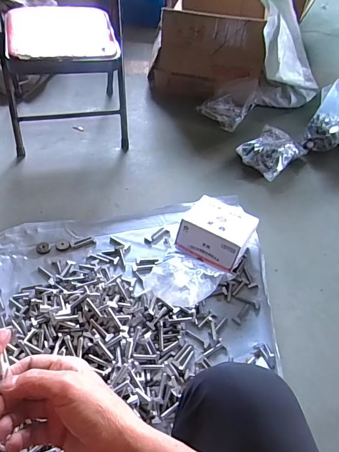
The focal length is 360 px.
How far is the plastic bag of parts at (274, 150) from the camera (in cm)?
107.0
